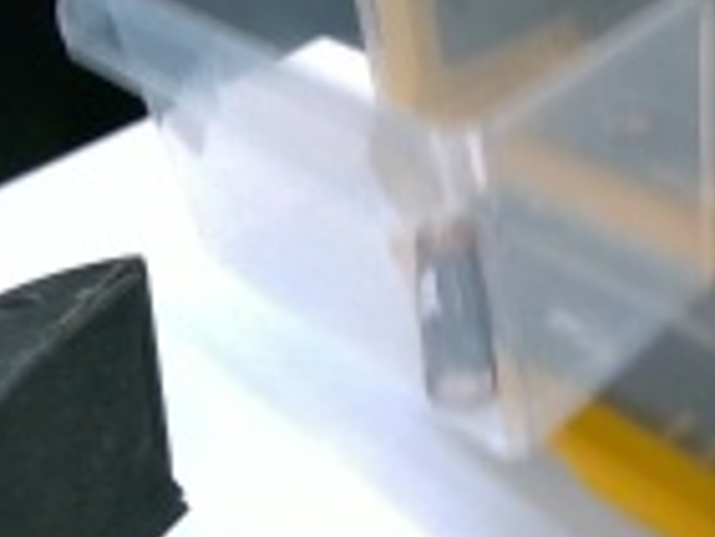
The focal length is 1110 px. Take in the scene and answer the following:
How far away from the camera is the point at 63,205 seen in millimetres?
570

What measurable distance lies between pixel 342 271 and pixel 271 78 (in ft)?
0.165

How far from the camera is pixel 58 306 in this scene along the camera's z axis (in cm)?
8.8

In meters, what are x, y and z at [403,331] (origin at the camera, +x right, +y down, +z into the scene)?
(0.010, 0.013, 0.230)

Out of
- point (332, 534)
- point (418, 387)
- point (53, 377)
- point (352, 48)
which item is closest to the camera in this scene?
point (53, 377)

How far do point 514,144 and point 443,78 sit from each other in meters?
0.112

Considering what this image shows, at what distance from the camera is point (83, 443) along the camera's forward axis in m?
0.087

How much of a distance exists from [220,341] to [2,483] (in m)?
0.388

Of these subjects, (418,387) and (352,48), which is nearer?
(418,387)

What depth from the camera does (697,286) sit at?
24.3 centimetres

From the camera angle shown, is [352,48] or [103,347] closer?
[103,347]

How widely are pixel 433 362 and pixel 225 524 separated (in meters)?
0.179

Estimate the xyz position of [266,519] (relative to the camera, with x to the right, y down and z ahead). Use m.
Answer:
(-0.028, 0.083, 0.381)

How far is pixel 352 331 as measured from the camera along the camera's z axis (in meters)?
0.250

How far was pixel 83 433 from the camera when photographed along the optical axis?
0.284ft

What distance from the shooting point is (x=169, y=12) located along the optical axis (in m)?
0.220

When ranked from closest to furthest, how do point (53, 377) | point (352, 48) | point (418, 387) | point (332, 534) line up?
point (53, 377), point (418, 387), point (352, 48), point (332, 534)

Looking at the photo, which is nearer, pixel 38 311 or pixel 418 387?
pixel 38 311

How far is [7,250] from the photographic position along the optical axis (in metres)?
0.544

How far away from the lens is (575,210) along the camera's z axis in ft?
0.651

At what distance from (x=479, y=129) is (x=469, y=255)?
1.05 inches

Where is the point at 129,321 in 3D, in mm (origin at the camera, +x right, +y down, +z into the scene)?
(-17, 4, 92)

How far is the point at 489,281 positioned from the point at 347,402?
0.231m
